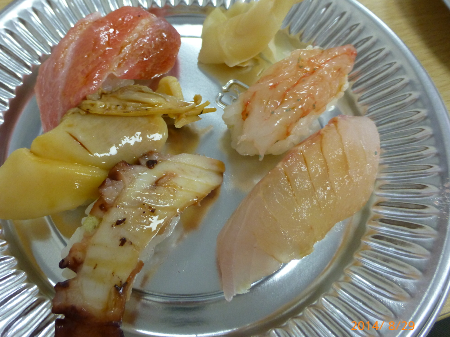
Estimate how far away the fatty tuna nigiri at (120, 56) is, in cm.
18.5
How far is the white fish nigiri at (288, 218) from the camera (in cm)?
15.1
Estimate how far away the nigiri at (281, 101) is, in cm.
17.5
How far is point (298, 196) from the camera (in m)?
0.135
